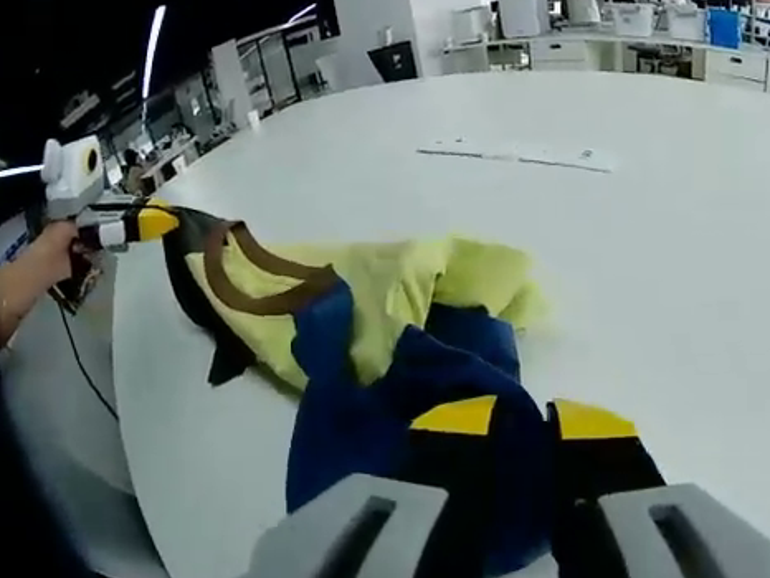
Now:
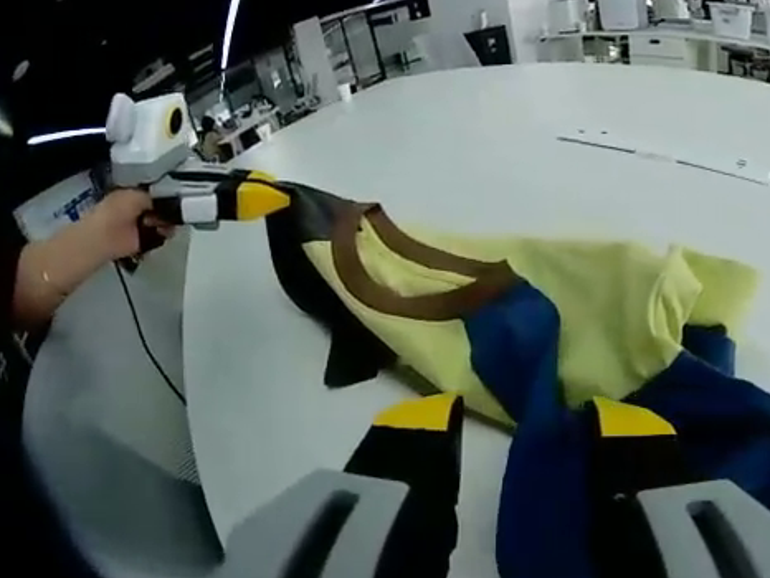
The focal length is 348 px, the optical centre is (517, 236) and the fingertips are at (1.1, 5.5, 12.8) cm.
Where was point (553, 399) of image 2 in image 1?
[347, 371]
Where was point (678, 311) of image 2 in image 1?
[417, 293]
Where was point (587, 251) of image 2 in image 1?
[387, 250]
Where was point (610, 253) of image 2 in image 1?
[400, 247]
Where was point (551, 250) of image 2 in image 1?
[366, 252]
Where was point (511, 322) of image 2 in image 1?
[318, 314]
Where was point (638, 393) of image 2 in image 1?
[392, 368]
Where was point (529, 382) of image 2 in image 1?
[330, 359]
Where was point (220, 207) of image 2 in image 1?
[127, 231]
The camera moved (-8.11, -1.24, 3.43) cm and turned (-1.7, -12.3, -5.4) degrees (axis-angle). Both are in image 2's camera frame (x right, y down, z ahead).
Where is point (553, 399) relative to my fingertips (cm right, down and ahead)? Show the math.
Match in image 1: (347, 371)
Lens distortion: too large to triangulate
Depth ≈ 14.6 cm
Right of the camera ≈ 1.6 cm
Down from the camera ≈ 7.4 cm
From the fingertips = (right, down, depth) - fingertips = (1.6, 7.4, 14.6) - (1.1, 5.5, 12.8) = (0.5, 1.9, 1.8) cm
If I closed now, would that point be between the fingertips? no
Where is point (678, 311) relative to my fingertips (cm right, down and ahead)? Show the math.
Match in image 1: (417, 293)
Lens distortion: too large to triangulate
Depth ≈ 13.5 cm
Right of the camera ≈ 6.8 cm
Down from the camera ≈ 3.2 cm
From the fingertips = (right, down, depth) - fingertips = (6.8, 3.2, 13.5) - (1.1, 5.5, 12.8) = (5.7, -2.3, 0.7) cm
If I closed now, would that point be between the fingertips? no
